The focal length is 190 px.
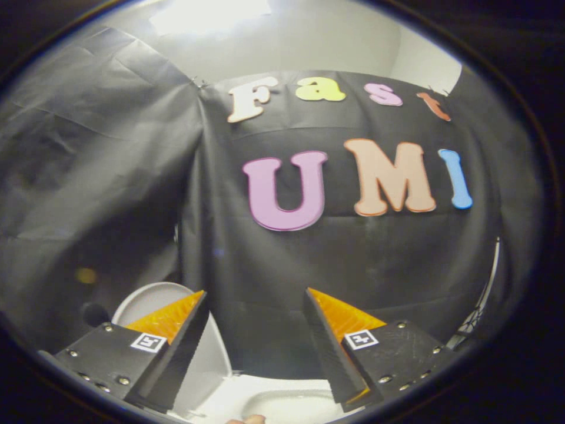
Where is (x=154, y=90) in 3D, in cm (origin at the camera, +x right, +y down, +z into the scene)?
(-58.6, -70.2, 59.6)

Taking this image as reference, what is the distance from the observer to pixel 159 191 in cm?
56.6

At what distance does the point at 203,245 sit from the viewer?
66.4cm

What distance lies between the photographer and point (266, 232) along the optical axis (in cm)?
70.9

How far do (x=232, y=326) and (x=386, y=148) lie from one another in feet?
3.44

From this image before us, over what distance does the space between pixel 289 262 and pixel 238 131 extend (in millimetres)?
704

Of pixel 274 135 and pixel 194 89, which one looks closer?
pixel 274 135

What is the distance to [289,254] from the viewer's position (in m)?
0.68

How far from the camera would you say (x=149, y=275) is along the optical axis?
0.48m

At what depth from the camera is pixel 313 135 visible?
0.74 m

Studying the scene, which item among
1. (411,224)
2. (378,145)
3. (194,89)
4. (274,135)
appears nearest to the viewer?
(411,224)

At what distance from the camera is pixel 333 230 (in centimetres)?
66.2

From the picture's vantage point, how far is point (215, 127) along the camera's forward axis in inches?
33.72

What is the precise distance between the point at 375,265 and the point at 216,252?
60.7cm

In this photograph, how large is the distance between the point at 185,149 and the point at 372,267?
895 mm

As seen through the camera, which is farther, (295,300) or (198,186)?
(198,186)

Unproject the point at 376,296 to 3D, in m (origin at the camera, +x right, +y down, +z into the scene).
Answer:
(0.353, 0.339, 0.576)

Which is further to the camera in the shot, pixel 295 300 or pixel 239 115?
pixel 239 115

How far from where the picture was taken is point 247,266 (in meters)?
0.69

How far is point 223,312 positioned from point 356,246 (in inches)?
23.29

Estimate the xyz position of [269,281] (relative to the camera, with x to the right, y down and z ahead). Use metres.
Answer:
(-0.043, 0.292, 0.662)

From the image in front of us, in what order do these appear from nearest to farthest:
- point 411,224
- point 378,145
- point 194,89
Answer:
point 411,224 → point 378,145 → point 194,89

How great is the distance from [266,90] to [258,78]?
170 mm
